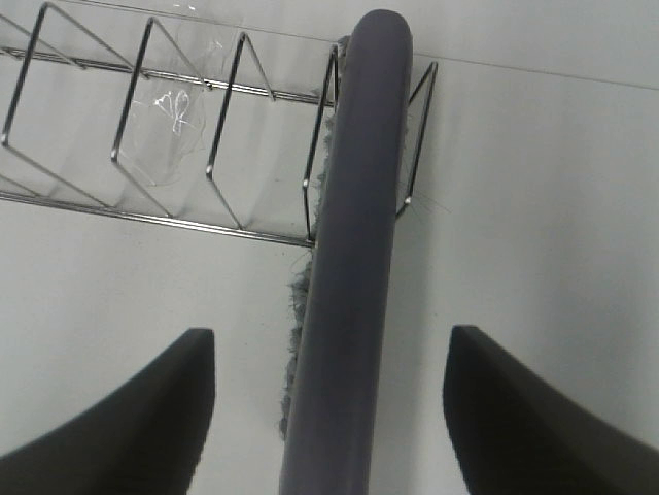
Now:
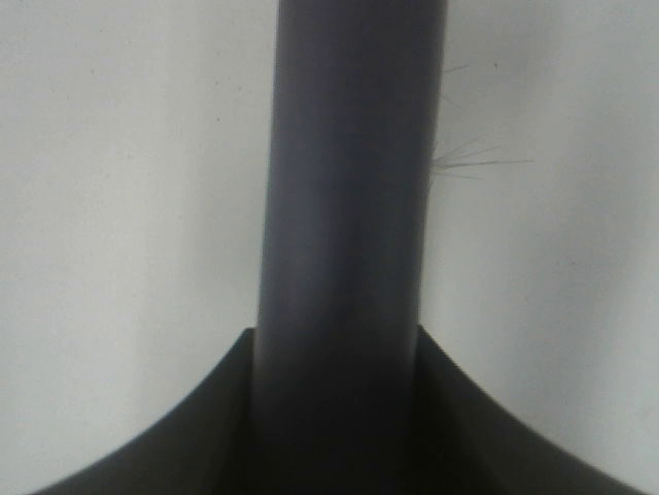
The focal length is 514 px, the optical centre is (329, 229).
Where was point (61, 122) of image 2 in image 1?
[147, 341]
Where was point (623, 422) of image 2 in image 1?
out of view
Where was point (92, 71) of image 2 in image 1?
[172, 310]
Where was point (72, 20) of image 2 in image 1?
[165, 278]
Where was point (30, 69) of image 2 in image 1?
[134, 308]
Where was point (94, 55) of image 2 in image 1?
[175, 299]
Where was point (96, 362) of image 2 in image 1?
out of view
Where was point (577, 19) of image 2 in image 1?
[495, 283]
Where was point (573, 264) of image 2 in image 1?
hidden
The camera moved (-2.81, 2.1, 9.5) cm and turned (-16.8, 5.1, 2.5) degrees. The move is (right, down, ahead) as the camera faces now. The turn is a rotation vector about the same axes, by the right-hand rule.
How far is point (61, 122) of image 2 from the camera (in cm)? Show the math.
In image 1: (147, 341)
Lens distortion: small
Corrected for the turn = (147, 341) rotated by (16.8, -5.1, -2.5) degrees = (100, 199)
Disparity in y = 199 − 122 = 77 px
Pixels from centre = 199 − 229 = -30 px
Depth = (focal length × move down − pixels from centre × move ahead) / disparity = (514 × 2.1 − (-30) × 9.5) / 77 = (1079.4 − (-285)) / 77 = 1364.4 / 77 = 17.7 cm
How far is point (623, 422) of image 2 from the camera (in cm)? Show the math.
In image 1: out of view, so can't triangulate
Depth ≈ 22.8 cm
